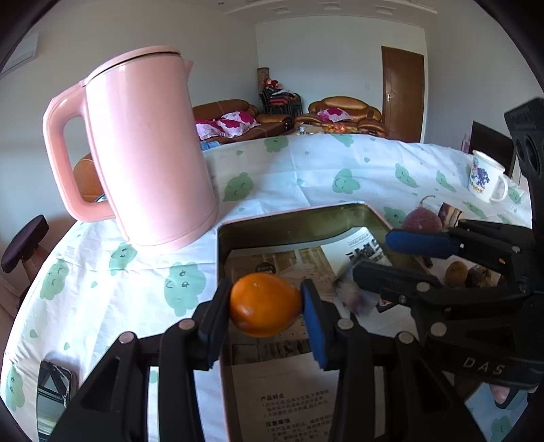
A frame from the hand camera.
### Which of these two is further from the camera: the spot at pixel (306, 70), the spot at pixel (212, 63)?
spot at pixel (306, 70)

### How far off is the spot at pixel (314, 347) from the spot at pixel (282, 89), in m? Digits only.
4.486

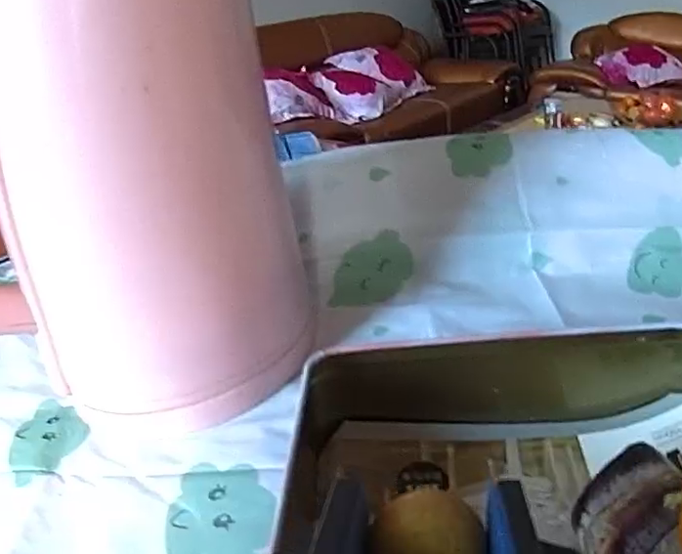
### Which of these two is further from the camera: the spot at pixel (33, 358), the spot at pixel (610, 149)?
spot at pixel (610, 149)

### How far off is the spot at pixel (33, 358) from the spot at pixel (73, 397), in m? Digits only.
0.069

